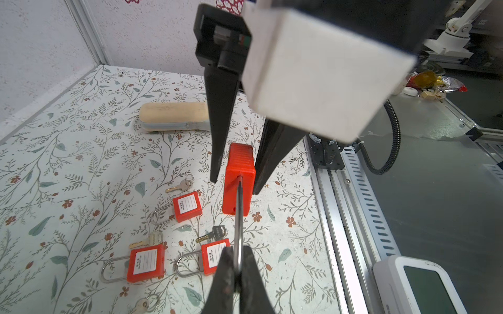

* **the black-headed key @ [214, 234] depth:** 30.5 centimeters.
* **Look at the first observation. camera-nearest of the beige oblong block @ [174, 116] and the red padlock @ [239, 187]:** The red padlock.
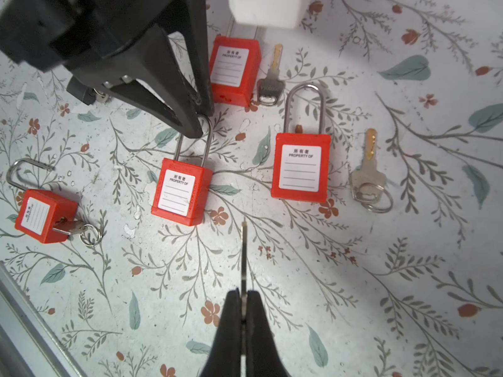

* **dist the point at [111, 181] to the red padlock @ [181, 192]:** 9.2 centimeters.
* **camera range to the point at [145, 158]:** 20.0 centimeters.
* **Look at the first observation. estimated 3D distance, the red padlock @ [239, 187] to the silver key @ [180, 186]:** 27.7 centimeters.
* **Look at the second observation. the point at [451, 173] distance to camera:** 15.1 centimeters.
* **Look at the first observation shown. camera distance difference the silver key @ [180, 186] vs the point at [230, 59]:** 25.5 centimeters.
